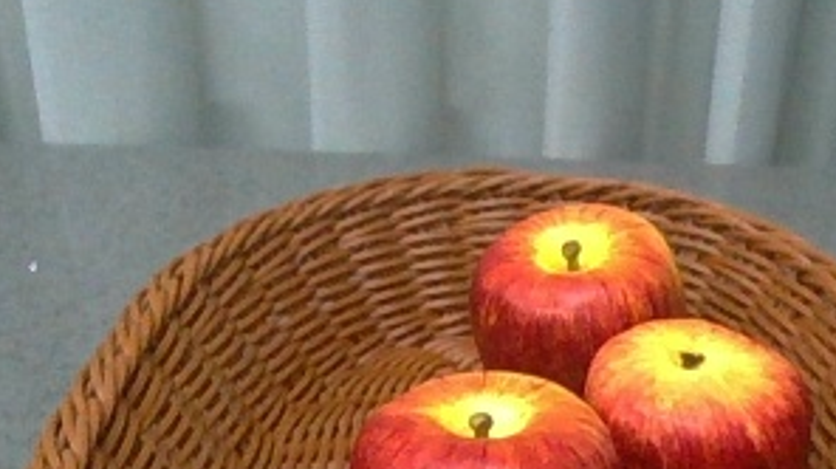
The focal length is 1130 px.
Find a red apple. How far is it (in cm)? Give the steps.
Location: (577, 272)
Endpoints: (480, 359), (653, 226)
Size in the image = sqrt((653 - 480)^2 + (359 - 226)^2) = 218 px
Actual size: about 7.2 cm
Depth = focal length * actual size / size in the image = 1130 * 7.2 / 218 = 37.3 cm
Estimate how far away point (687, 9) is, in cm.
67.2
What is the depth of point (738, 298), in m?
0.411
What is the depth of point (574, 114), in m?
0.679
